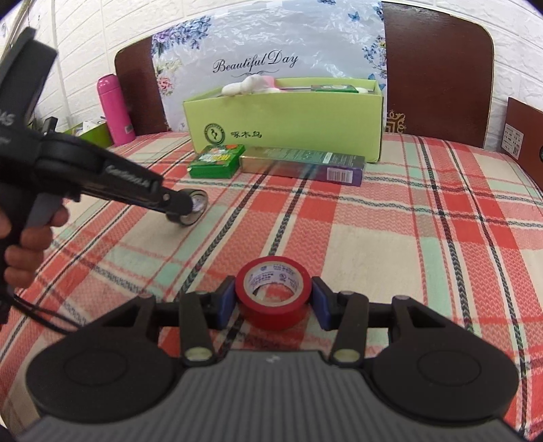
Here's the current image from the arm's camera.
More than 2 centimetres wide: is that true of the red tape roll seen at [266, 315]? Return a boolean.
True

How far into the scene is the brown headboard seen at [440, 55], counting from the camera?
28.2 centimetres.

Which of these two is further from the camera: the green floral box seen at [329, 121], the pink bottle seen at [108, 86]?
The pink bottle.

